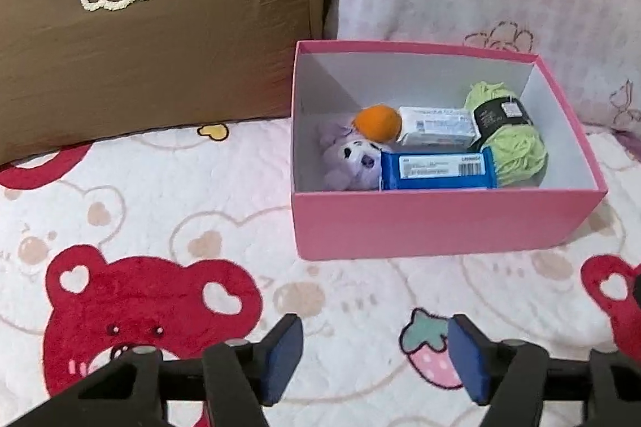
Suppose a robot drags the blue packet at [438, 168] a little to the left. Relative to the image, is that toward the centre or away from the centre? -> Toward the centre
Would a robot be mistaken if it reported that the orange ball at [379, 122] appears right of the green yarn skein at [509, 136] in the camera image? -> Yes
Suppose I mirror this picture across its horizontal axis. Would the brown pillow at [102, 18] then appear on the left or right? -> Left
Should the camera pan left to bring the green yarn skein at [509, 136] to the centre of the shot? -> No
